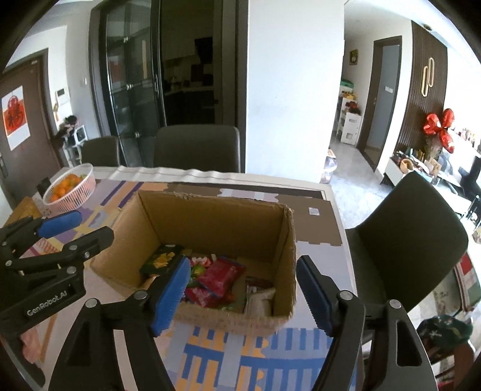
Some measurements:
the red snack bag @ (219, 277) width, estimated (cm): 4.6
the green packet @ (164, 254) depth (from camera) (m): 0.298
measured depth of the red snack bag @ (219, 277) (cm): 27.0
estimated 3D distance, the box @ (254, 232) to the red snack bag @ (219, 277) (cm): 8.9
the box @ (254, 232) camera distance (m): 0.274
